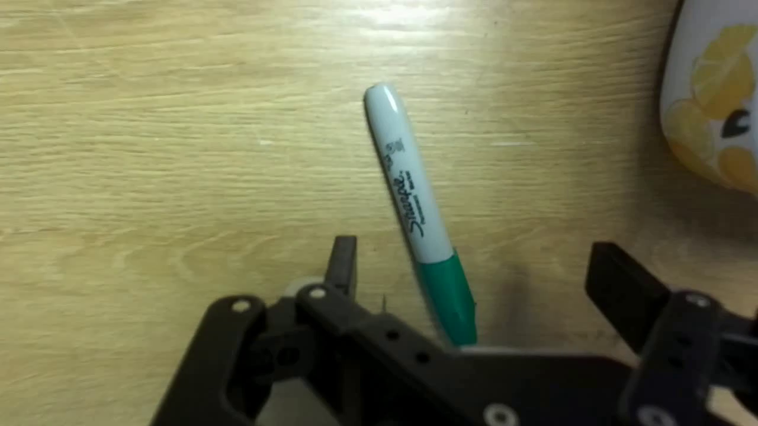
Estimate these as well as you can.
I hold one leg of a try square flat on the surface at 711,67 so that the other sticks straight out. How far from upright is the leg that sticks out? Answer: 88°
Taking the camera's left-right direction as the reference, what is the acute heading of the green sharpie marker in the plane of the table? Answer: 69°
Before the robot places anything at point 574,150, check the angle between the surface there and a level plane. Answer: 0°
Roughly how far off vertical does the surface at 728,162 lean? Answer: 1°
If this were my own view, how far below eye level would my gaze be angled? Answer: 76°
